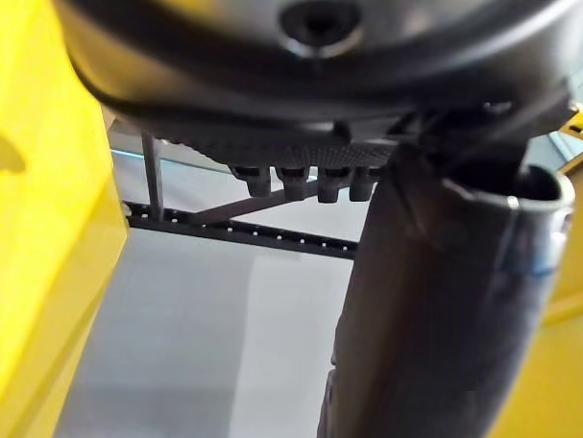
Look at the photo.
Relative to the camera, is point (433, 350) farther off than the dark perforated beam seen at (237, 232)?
no
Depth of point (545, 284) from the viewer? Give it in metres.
around 0.037 m
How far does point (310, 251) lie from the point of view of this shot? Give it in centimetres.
around 68.0 cm
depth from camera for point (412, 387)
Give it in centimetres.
around 5.1 cm
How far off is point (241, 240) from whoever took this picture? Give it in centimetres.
around 65.7 cm
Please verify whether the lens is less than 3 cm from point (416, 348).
no
